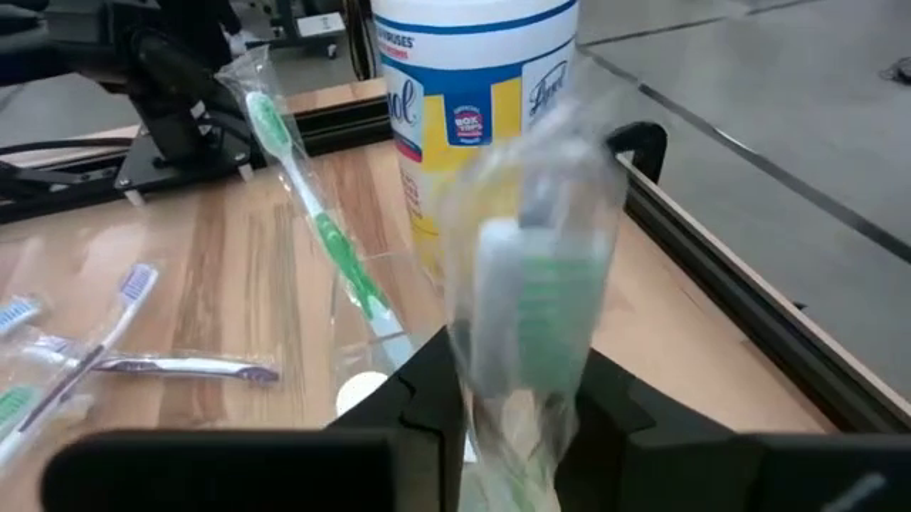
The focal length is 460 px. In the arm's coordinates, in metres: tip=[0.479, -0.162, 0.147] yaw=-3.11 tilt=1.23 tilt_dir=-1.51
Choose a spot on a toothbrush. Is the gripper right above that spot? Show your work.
Toothbrush: at (140, 279)
Going straight down, the gripper lands: below the image
Gap right in the image: about -0.247 m
Gap up in the image: about 0.168 m
Image right, in the arm's axes = (cos(yaw), sin(yaw)) = (cos(-3.11), sin(-3.11)) = (-1.000, -0.032)
Image up, in the arm's axes = (-sin(yaw), cos(yaw)) = (0.032, -1.000)
Move = gap right * image right + gap up * image up = -0.247 * (-1.000, -0.032) + 0.168 * (0.032, -1.000) = (0.252, -0.160) m
New position = tip + move = (0.479, -0.162) + (0.252, -0.160) = (0.731, -0.322) m
Length of the move = sqrt(0.252^2 + (-0.160)^2) = 0.299 m
Lined up (within 0.02 m)? 0.299 >= 0.02, so no
